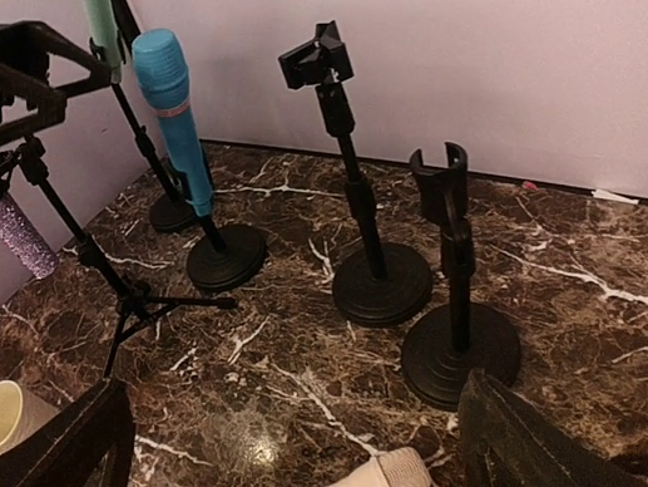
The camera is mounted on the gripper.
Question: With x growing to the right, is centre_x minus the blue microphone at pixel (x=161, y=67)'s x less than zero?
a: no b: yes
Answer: a: no

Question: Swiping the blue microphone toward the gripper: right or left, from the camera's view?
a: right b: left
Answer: a: right

